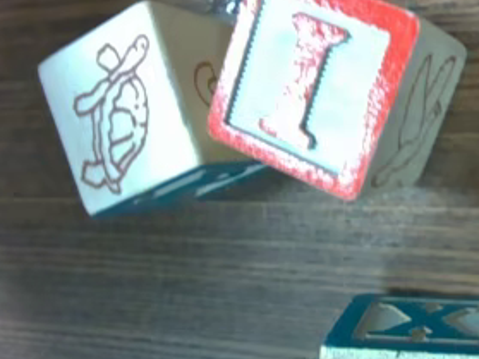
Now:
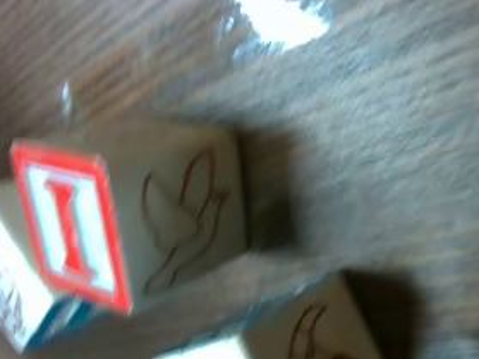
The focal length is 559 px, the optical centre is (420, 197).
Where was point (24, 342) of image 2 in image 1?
[105, 205]
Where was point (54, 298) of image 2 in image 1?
[205, 158]
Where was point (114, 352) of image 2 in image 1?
[133, 255]
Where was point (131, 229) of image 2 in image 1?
[397, 104]
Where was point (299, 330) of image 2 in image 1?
moved
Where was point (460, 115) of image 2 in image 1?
out of view
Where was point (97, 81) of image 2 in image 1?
out of view
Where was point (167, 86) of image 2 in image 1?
out of view
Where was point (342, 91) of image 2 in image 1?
out of view
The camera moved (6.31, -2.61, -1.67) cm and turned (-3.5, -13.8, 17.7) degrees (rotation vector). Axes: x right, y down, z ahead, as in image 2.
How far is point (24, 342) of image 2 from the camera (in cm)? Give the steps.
Match in image 1: (105, 205)
Lens distortion: too large to triangulate
Estimated depth ≈ 12.9 cm
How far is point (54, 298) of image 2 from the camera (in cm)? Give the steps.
Match in image 1: (205, 158)
Lens distortion: too large to triangulate
Estimated depth ≈ 11.7 cm
